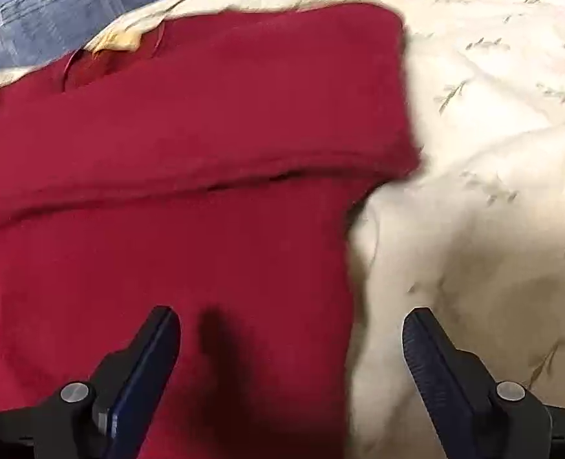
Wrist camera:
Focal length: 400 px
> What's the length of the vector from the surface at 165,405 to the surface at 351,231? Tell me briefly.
Roughly 9.4 cm.
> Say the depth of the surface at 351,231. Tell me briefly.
14.7 cm.
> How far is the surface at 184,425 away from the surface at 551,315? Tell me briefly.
Around 12.8 cm, point to point.
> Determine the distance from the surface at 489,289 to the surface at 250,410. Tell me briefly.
Somewhere around 8.8 cm.
